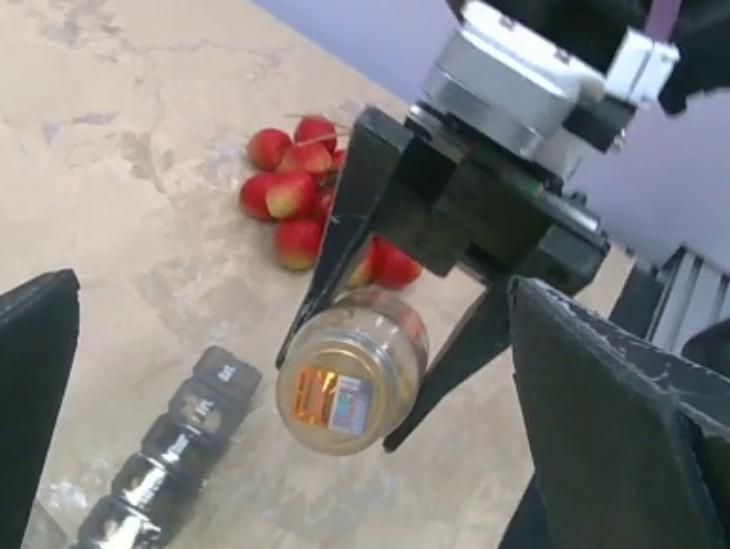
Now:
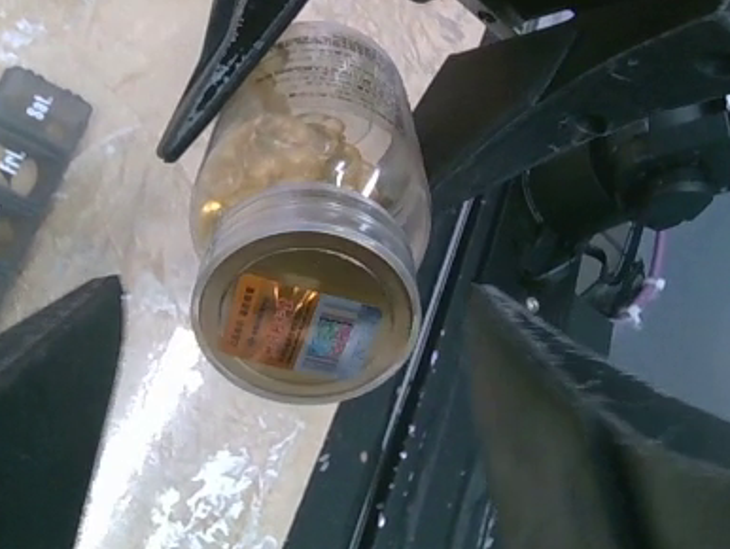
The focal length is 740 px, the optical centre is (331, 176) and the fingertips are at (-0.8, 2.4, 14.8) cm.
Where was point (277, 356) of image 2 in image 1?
[319, 418]
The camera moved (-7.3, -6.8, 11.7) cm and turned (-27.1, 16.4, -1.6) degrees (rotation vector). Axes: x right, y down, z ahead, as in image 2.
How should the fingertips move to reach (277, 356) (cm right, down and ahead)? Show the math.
In image 1: (319, 418)
Lens distortion: small
With the camera's turn undone = (319, 418) rotated by (27.1, -16.4, 1.6) degrees = (99, 56)
Parallax in y = 56 - 356 = -300 px
Pixels from centre = 56 - 176 = -120 px
Depth = (focal length · move down - pixels from centre · move ahead) / parallax = (740 · (-6.8) - (-120) · 11.7) / (-300) = (-5032 - (-1404)) / (-300) = -3628 / (-300) = 12.1 cm
Right of the camera = (x - centre x) · depth / focal length = (277 - 331) · 12.1 / 740 = -0.9 cm
Down from the camera = (y - centre y) · depth / focal length = (356 - 176) · 12.1 / 740 = 2.9 cm
From the fingertips = (right, down, depth) - fingertips = (-0.9, 2.9, 12.1) - (-0.8, 2.4, 14.8) = (-0.1, 0.5, -2.7) cm
Would closing now pinch that exact spot? maybe
